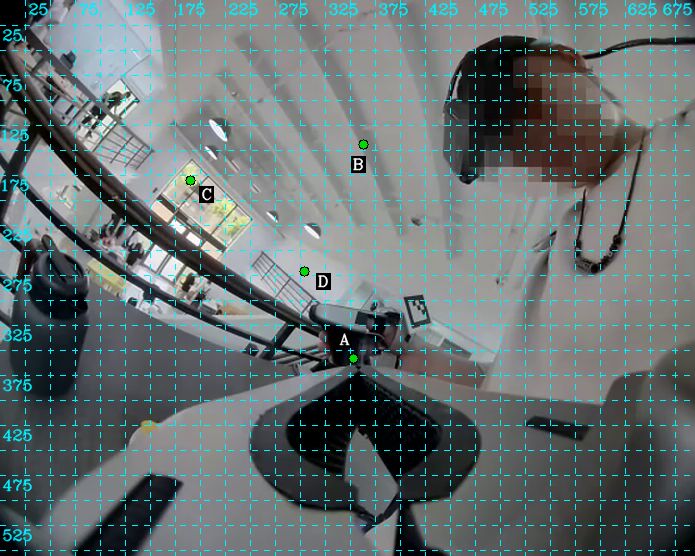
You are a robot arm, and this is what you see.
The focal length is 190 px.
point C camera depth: 4.14 metres
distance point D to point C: 4.25 metres
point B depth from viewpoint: 2.34 metres
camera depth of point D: 5.08 metres
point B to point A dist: 2.89 metres
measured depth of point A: 0.25 metres
